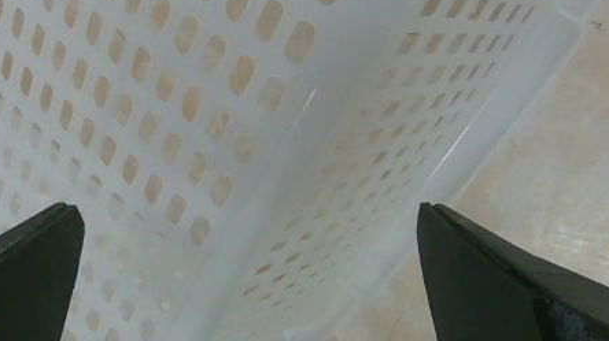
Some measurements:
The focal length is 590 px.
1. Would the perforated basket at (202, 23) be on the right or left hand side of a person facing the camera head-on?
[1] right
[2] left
[1] right
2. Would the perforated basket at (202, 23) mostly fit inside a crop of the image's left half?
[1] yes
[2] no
[1] yes
